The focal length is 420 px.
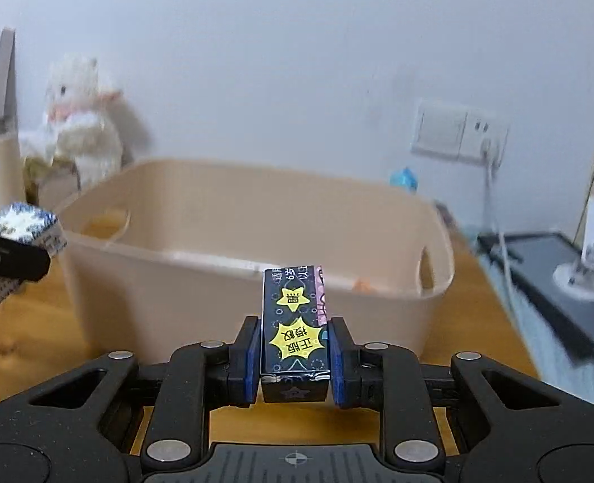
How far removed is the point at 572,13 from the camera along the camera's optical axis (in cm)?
55.6

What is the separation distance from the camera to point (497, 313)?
43.2 centimetres

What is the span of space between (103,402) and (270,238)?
15.03 inches

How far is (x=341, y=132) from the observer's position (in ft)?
2.299

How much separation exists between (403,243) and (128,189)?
0.281m

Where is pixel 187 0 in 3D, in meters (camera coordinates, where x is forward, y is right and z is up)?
(0.609, -0.186, 0.405)

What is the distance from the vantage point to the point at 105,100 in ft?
2.007

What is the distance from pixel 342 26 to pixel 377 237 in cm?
39.8

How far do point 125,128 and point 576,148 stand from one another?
34.15 inches

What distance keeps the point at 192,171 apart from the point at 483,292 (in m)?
0.365

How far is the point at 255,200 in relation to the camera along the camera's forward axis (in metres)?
0.436

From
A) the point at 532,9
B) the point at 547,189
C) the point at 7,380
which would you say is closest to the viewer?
the point at 7,380

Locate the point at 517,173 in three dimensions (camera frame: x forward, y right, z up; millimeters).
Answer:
(705, 415, 126)

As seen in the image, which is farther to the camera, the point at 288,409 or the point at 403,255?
the point at 403,255

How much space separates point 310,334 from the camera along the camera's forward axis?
12.8 cm

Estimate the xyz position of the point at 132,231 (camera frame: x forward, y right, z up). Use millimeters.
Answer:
(416, -172, 9)

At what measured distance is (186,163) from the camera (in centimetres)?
42.9

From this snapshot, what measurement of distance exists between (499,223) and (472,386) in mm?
769

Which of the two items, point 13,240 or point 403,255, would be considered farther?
point 403,255

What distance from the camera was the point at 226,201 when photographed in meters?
0.440

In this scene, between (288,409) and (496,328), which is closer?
(288,409)

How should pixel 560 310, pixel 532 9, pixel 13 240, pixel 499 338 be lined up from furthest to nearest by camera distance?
pixel 532 9
pixel 560 310
pixel 499 338
pixel 13 240

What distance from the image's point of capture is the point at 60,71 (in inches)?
22.65
